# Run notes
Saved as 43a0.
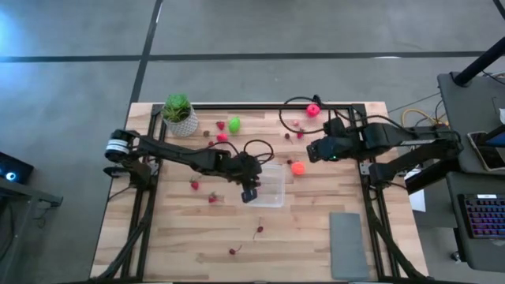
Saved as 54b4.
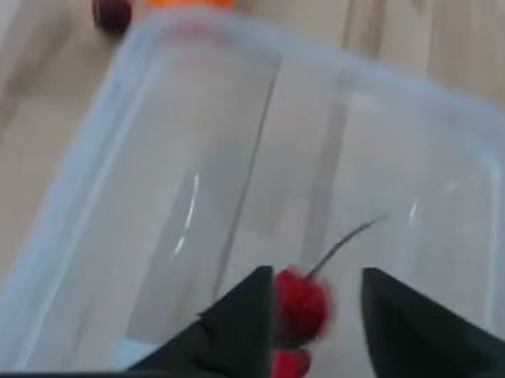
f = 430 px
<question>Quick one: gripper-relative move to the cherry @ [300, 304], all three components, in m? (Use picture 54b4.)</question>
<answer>Your fingertips get to the cherry @ [300, 304] if you move the hand 0.004 m to the left, 0.011 m down and 0.009 m forward.</answer>
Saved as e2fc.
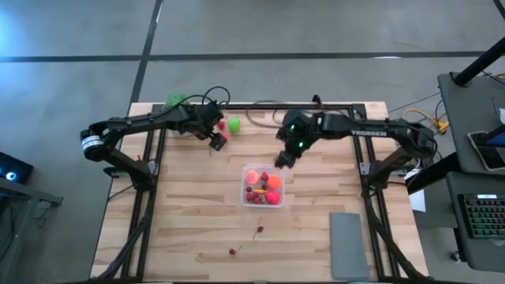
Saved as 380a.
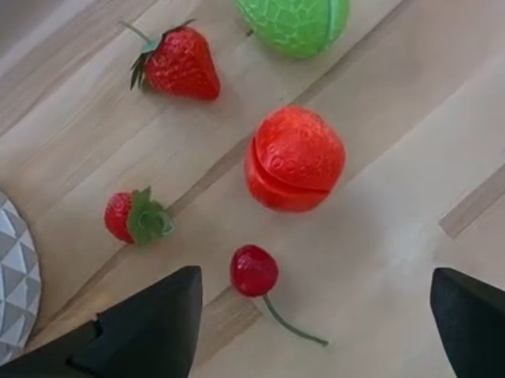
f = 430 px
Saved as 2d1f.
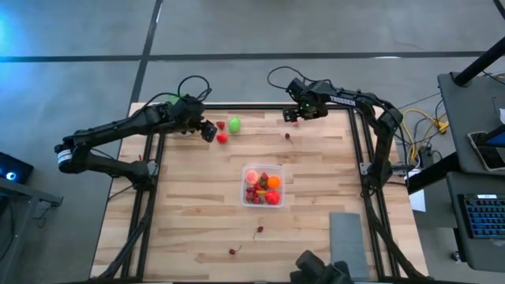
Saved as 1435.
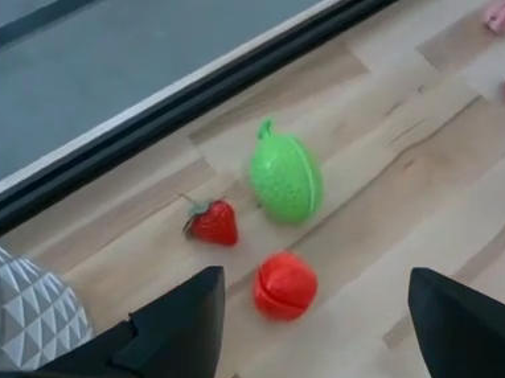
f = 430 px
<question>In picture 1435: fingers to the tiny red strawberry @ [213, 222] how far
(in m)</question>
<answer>Distance from the claw tips to the tiny red strawberry @ [213, 222] is estimated at 0.200 m.</answer>
